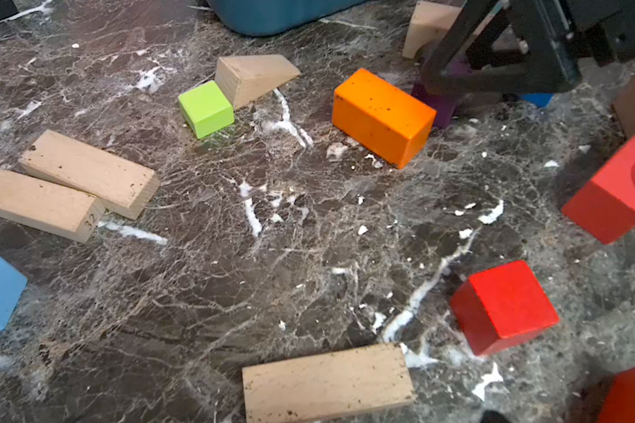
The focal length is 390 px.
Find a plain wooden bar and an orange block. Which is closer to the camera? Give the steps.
Plain wooden bar: at (327, 386), depth ≈ 17.5 cm
Orange block: at (382, 114), depth ≈ 24.0 cm
Depths: 17.5 < 24.0
Answer: plain wooden bar
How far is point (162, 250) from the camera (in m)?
0.231
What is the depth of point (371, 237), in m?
0.230
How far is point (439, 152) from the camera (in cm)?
26.1
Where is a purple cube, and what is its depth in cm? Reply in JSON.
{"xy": [437, 107], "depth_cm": 26.2}
